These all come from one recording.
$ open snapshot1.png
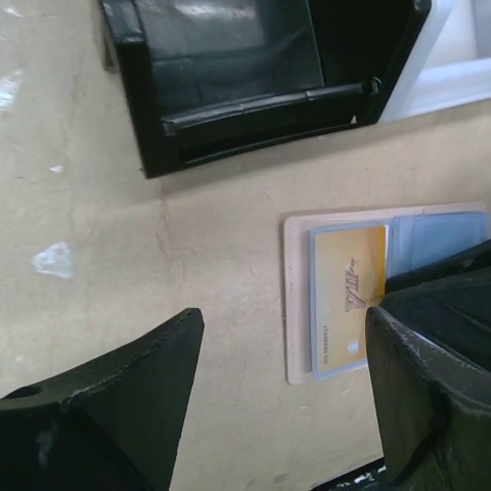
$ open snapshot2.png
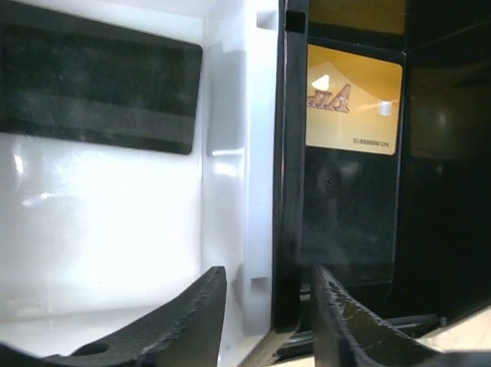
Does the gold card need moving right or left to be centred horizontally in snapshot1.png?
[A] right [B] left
B
